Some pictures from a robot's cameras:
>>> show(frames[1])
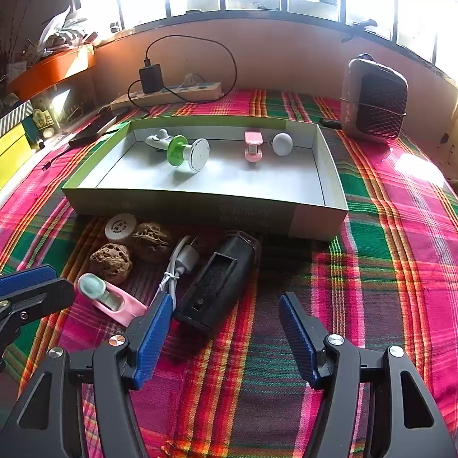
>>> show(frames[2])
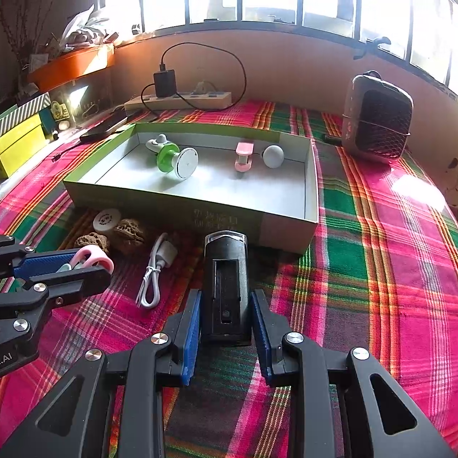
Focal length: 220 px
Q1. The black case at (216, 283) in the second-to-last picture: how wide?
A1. My estimate is 26 millimetres.

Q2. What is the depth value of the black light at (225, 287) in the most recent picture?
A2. Depth: 111 millimetres.

